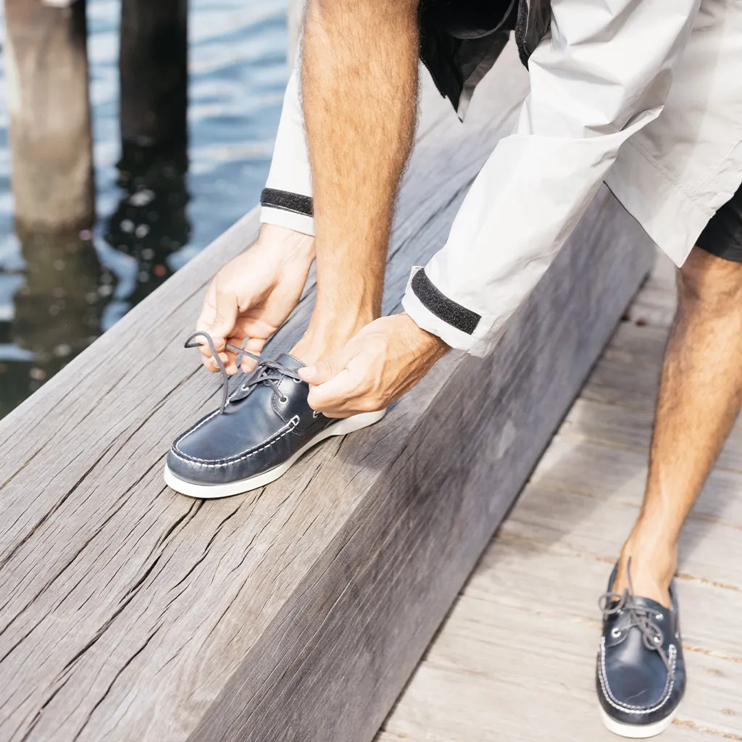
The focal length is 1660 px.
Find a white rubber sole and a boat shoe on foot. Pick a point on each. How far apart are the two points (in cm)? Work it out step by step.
White rubber sole: pixel (273, 472), depth ≈ 188.9 cm
Boat shoe on foot: pixel (252, 432), depth ≈ 187.6 cm
Gap in the image plane ≈ 5.1 cm
Depth gap = 188.9 − 187.6 = 1.3 cm
Total distance = √(gap in the image plane² + depth gap²) = √(5.1² + 1.3²) = 5.3 cm
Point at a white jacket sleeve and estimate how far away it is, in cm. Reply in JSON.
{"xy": [290, 170], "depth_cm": 204.8}
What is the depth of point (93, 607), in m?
1.710
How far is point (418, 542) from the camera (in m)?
2.060
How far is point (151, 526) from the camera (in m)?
1.817
